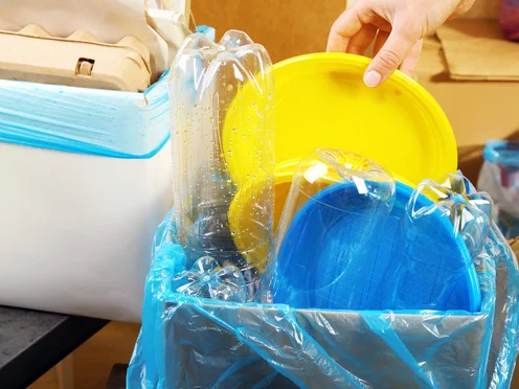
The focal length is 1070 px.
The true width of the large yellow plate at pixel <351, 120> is 8.9 in.
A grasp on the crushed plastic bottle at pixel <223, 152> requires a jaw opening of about 3.7 in.
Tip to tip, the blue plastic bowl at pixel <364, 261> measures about 6.8 in.
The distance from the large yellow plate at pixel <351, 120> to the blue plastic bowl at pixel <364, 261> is 7.5 in.
